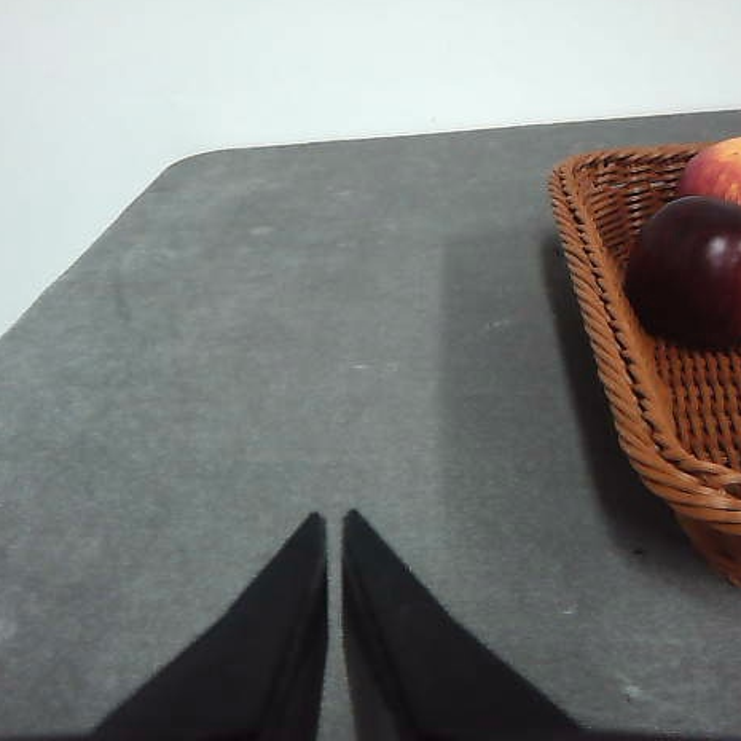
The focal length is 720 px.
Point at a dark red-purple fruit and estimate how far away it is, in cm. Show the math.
Pixel: (703, 263)
Endpoints: (687, 343), (723, 200)
Size in pixels = sqrt((723 - 687)**2 + (343 - 200)**2) = 147 px
Actual size ~ 6.4 cm
Distance = focal length * actual size / size in pixels = 720 * 6.4 / 147 = 31.3 cm
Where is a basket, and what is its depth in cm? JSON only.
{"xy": [725, 431], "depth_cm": 28.8}
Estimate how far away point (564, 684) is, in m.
0.219
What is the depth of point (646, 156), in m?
0.424
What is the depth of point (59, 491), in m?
0.318
